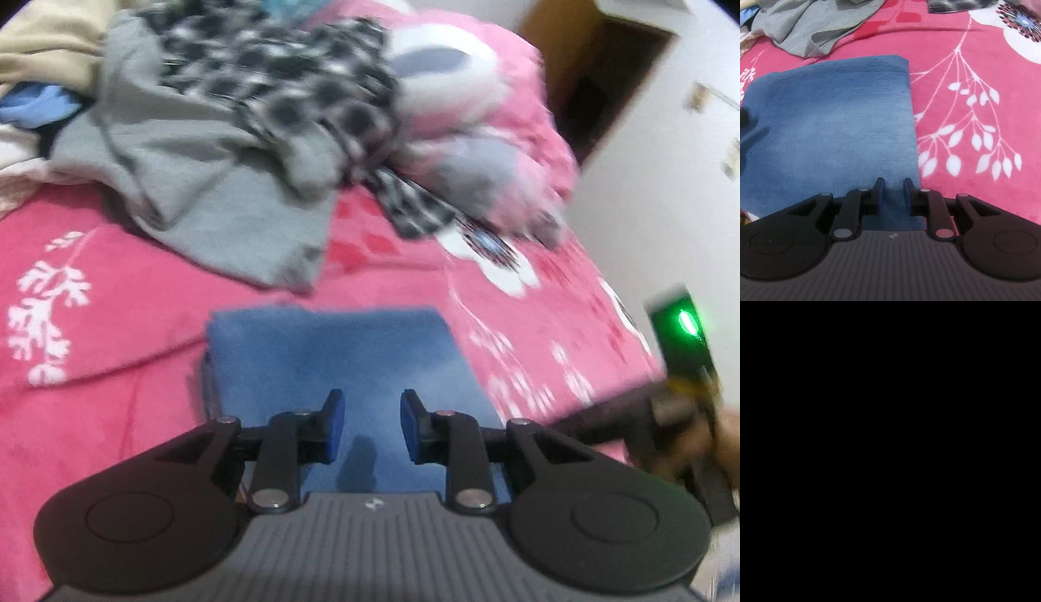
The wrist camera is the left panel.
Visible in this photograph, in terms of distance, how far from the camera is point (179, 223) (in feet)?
0.897

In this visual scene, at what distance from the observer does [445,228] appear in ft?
1.789

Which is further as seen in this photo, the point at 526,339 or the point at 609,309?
the point at 609,309

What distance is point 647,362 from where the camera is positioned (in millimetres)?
670

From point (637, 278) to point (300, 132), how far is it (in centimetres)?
179.5

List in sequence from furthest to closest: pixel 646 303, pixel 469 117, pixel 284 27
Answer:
1. pixel 646 303
2. pixel 469 117
3. pixel 284 27

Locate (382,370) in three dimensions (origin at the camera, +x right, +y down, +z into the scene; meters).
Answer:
(0.007, 0.035, 0.237)

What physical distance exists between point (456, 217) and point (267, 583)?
0.592 metres

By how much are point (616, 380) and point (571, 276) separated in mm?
305

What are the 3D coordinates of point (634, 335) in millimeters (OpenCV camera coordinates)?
(702, 40, 735)

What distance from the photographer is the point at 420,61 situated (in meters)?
0.441

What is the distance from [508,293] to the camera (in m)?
0.503

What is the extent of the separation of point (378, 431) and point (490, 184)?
1.691 ft

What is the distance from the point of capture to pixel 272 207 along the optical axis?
1.137 feet

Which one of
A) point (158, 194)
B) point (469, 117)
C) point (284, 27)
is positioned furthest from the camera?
point (469, 117)

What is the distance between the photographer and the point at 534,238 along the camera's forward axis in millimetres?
727

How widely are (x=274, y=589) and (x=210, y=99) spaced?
1.334 feet

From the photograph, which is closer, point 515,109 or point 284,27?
point 284,27

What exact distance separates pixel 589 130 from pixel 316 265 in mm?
2723

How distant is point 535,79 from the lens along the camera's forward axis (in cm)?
60.3

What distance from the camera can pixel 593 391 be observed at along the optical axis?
43.8 centimetres

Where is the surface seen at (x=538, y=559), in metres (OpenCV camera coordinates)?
(0.027, 0.039, 0.041)

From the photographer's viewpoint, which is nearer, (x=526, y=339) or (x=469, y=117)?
(x=526, y=339)
